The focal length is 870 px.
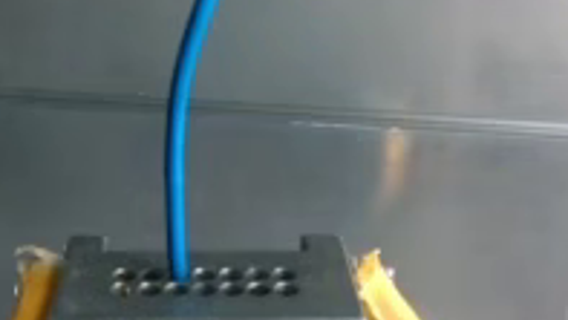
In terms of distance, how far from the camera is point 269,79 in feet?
0.675

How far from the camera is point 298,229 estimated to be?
0.214 meters

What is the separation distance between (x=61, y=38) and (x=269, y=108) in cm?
5.4

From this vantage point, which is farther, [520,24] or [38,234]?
[38,234]

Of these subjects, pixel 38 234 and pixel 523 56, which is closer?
pixel 523 56

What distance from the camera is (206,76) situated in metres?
0.207

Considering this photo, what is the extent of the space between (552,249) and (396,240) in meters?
0.035

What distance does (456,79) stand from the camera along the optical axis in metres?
0.202

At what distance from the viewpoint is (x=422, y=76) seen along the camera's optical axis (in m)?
0.202

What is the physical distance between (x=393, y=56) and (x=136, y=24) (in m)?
0.061

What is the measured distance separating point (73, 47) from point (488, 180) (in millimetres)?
103

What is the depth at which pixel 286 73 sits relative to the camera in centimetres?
20.5

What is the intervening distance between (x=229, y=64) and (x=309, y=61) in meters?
0.019

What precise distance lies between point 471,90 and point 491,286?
0.047 m

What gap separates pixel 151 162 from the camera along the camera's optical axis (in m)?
0.214

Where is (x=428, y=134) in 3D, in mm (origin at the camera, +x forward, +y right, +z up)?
(205, 33, 6)

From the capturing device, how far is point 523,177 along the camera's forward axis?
205 millimetres

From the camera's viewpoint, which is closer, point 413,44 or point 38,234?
point 413,44

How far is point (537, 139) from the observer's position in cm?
20.3

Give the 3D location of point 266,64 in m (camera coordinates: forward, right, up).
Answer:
(0.205, -0.004, 0.022)

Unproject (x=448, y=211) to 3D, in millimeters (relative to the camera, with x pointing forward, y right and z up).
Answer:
(209, 38, -12)
